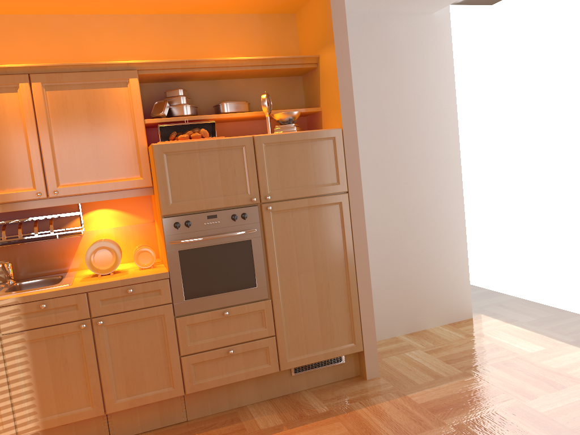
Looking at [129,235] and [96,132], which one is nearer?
[96,132]

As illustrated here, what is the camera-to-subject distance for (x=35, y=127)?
2.88 metres

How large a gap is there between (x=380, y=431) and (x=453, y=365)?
0.99 meters

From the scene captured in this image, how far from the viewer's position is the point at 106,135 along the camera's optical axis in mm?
3023

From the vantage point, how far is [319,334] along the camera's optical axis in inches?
129

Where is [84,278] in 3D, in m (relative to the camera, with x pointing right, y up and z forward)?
(-1.23, -0.36, 3.00)

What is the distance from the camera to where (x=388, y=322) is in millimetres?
4128

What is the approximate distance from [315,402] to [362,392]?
0.31 metres

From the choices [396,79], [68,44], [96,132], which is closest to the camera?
[96,132]

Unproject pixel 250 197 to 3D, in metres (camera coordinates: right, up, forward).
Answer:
(-0.24, 0.12, 3.06)

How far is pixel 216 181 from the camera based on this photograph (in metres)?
2.99

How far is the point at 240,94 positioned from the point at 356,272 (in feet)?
4.94

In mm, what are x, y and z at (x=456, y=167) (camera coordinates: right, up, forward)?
(1417, 421, 4267)

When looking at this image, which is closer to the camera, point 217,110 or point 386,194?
point 217,110

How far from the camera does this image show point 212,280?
3.01 meters

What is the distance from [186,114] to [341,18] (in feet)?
3.83

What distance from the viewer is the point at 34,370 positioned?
2.72m

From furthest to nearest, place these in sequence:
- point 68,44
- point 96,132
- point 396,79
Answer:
point 396,79
point 68,44
point 96,132

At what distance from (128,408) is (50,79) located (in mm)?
1945

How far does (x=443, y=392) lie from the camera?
3.11m

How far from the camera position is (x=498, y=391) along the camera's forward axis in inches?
120

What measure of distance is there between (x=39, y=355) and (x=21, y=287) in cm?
55

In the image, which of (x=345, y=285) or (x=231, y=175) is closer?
(x=231, y=175)
